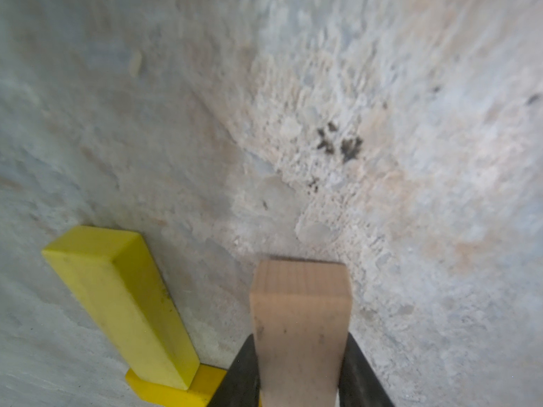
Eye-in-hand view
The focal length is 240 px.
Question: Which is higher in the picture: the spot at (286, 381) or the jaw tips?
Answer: the jaw tips

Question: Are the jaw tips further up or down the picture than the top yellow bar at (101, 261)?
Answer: down

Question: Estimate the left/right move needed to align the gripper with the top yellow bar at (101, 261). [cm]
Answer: 6.4 cm left

